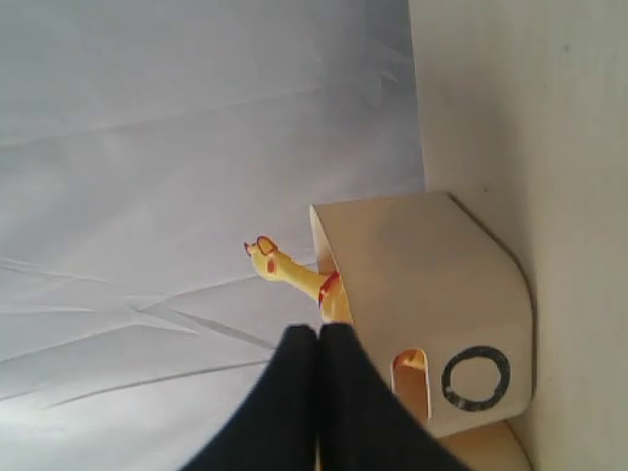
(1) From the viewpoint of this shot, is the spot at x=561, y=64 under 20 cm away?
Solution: no
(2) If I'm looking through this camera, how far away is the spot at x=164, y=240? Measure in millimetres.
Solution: The spot at x=164, y=240 lies at roughly 812 mm from the camera.
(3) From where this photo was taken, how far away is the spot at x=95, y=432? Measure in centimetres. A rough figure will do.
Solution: The depth of the spot at x=95, y=432 is 90 cm.
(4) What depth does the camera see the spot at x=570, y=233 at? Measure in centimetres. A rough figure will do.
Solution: Seen from the camera, the spot at x=570, y=233 lies at a depth of 40 cm.
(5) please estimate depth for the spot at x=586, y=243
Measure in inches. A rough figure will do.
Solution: The spot at x=586, y=243 appears at a camera distance of 15 in.
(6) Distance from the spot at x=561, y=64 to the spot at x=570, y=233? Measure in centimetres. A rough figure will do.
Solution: The straight-line distance between the spot at x=570, y=233 and the spot at x=561, y=64 is 11 cm.
